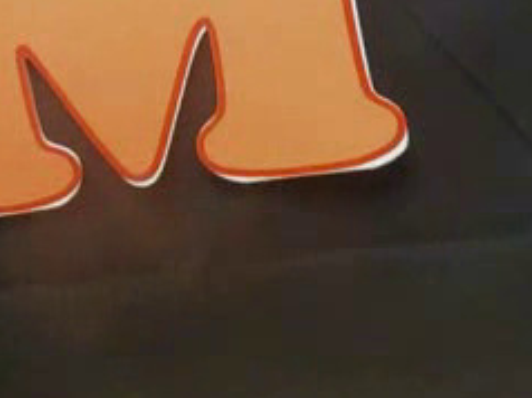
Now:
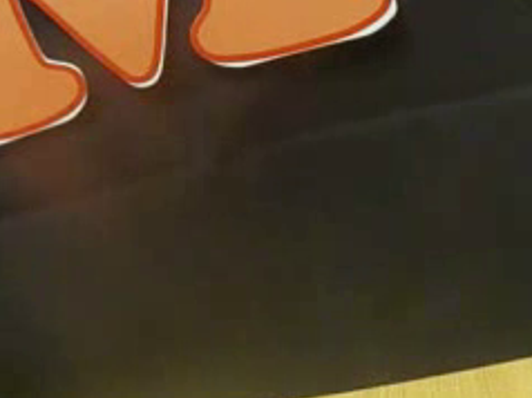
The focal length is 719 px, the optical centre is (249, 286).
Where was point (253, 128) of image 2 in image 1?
[242, 244]
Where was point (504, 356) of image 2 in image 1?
out of view
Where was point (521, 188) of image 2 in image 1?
[493, 330]
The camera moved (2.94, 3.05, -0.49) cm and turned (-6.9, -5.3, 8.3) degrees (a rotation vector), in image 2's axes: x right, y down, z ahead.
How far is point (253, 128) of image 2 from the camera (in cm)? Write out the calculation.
Same point in image 1: (242, 244)
Lens distortion: too large to triangulate
Estimated depth ≈ 53.8 cm
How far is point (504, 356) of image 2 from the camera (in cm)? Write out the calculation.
Same point in image 1: out of view, so can't triangulate
Estimated depth ≈ 63.5 cm
